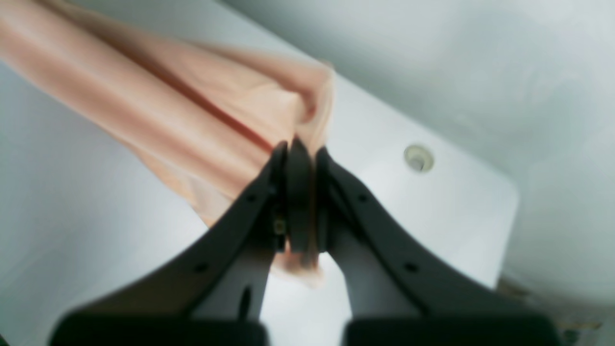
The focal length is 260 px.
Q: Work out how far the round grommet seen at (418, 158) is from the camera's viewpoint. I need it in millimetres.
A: 559 millimetres
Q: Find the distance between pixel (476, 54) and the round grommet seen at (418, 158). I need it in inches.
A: 8.5 inches
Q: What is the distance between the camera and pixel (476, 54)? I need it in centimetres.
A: 40.9 centimetres
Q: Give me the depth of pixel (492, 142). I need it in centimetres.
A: 51.3 centimetres
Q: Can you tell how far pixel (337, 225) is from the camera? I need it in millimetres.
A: 87 millimetres
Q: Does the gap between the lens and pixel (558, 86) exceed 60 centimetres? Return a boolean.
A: false
